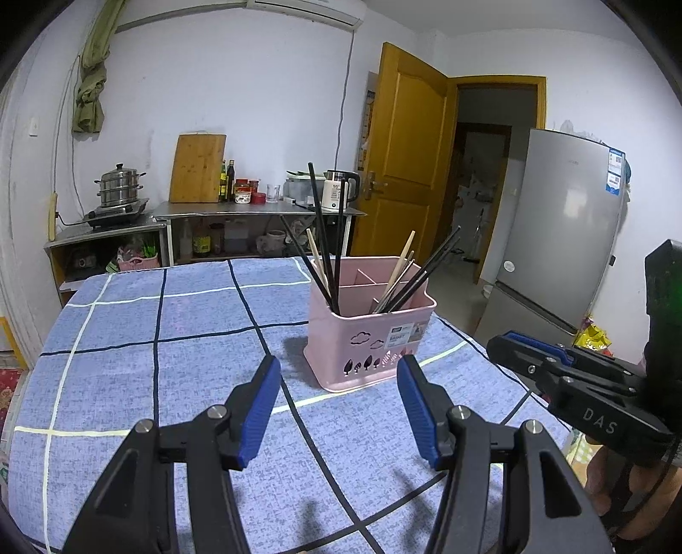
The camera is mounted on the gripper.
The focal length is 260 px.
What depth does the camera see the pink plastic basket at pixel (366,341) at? around 297 millimetres
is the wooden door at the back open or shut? The wooden door is open.
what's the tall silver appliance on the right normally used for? Keeping food cold
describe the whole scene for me It's a room with white walls and a table covered in a blue cloth with dark and light lines, with a pink holder of chopsticks on it. Behind it are counters with a steamer pot, a cutting board, bottles and a kettle, plus a wooden door and a silver fridge to the right. Black gripper jaws with blue pads are in the foreground, and another black device marked DAS is held by a hand on the right.
